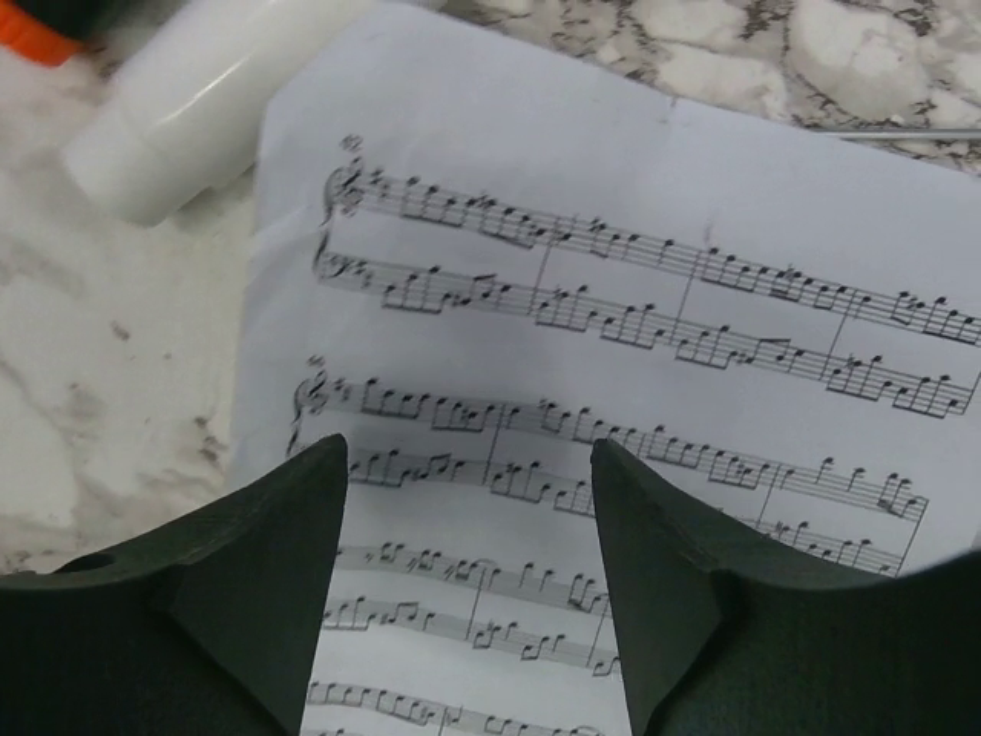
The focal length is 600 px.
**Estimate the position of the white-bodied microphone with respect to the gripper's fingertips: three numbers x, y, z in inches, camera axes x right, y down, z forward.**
(-2.2, -3.1, -1.0)

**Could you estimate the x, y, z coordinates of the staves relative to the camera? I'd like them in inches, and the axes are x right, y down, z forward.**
(1.5, -0.5, 6.5)

